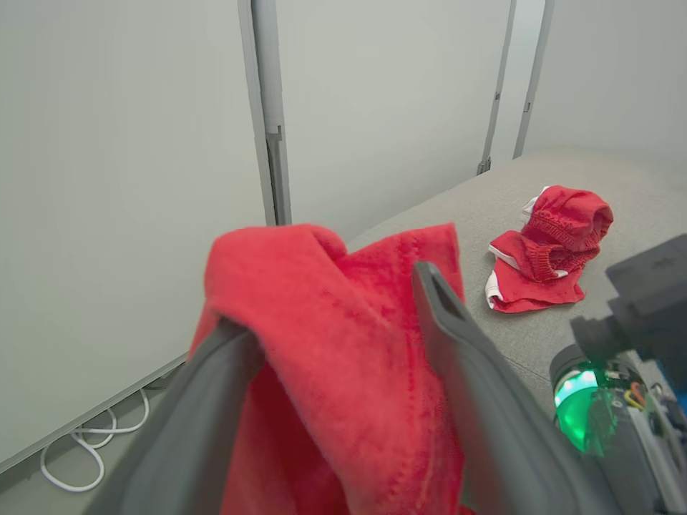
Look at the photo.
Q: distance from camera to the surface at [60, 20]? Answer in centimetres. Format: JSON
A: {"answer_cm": 42.6}
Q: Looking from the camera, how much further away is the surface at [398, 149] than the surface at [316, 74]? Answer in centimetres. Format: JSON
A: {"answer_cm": 29.9}
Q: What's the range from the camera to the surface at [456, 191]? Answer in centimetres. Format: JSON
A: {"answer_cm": 78.8}
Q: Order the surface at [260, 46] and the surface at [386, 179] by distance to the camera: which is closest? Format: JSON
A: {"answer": "surface at [260, 46]"}
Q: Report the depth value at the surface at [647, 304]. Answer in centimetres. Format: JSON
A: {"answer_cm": 8.1}
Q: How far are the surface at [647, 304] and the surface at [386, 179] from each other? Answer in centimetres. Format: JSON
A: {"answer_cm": 99.4}
